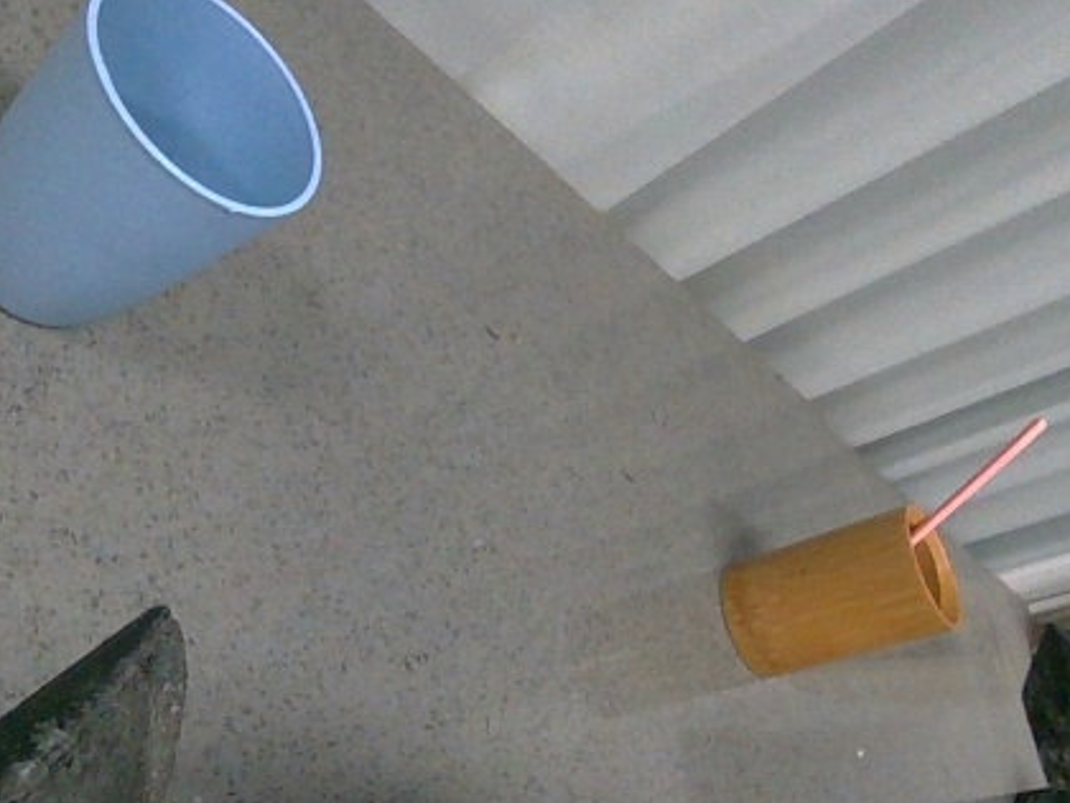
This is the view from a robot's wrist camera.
Prompt: Give me the width of the round bamboo holder, please.
[a] 0.07 meters
[b] 0.22 meters
[c] 0.15 meters
[d] 0.11 meters
Response: [a]

Prompt: The round bamboo holder: how long?
[a] 0.29 meters
[b] 0.21 meters
[c] 0.14 meters
[d] 0.42 meters
Response: [c]

